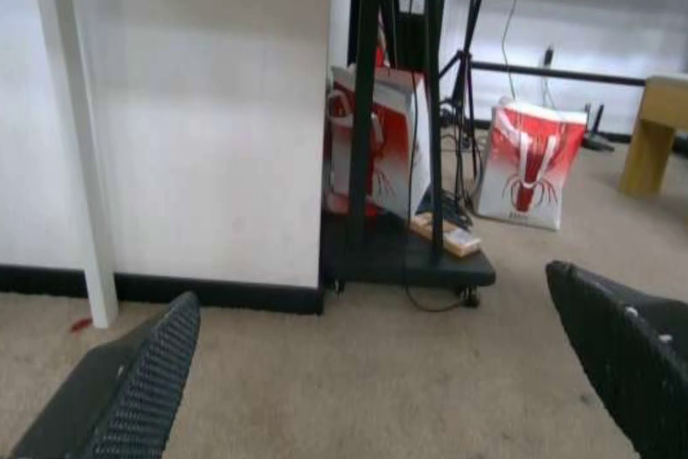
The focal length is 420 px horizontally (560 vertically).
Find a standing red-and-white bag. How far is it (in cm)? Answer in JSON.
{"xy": [533, 166], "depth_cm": 137.8}
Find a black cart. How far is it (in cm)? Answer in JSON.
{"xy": [403, 259], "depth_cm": 98.9}
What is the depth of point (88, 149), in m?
0.731
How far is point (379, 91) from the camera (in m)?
0.957
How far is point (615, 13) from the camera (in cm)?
268.2
